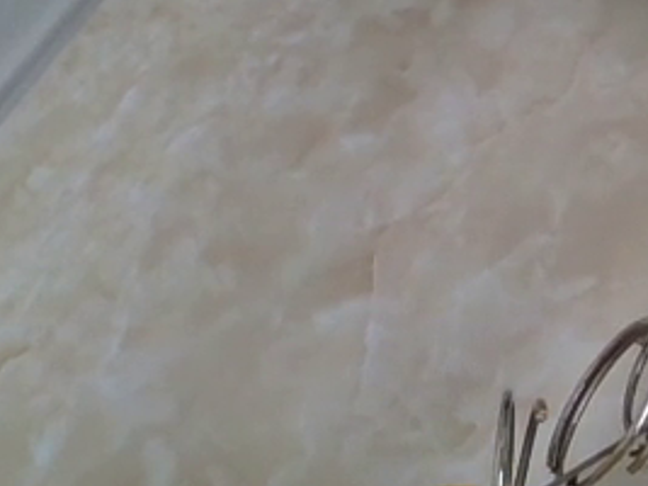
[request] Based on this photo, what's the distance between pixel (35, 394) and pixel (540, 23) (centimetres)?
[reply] 27.3 cm
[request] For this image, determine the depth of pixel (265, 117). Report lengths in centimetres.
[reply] 46.4 cm
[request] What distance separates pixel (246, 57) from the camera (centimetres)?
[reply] 49.3 cm
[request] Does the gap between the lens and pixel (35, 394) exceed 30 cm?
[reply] yes
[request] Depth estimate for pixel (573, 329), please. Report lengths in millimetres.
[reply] 340 mm
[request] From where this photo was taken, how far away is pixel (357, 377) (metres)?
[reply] 0.370 m
